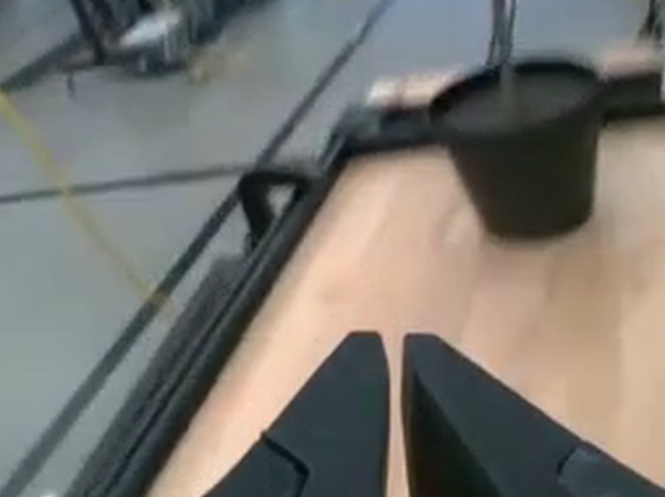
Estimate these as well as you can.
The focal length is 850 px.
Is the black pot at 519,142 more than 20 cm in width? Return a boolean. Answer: false
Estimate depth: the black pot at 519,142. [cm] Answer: 53 cm
